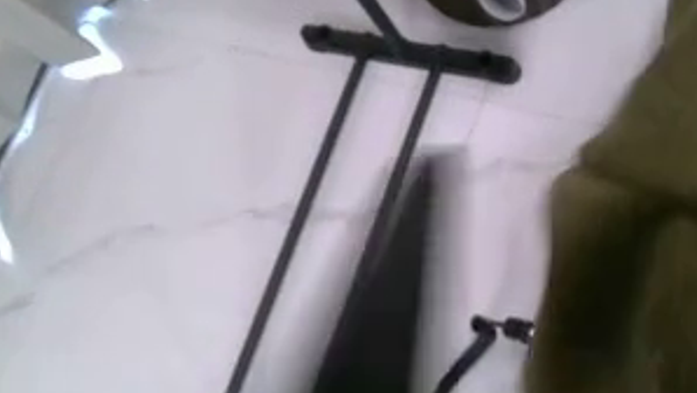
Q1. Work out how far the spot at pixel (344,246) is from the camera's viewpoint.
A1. 1.24 m

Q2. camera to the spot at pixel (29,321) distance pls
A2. 1.46 m

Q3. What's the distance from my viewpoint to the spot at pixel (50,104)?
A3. 1.61 m

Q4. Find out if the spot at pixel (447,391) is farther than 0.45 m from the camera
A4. yes

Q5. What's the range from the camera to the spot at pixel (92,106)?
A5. 1.56 m

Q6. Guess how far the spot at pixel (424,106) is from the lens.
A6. 1.26 m

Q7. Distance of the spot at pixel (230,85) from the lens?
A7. 1.45 m

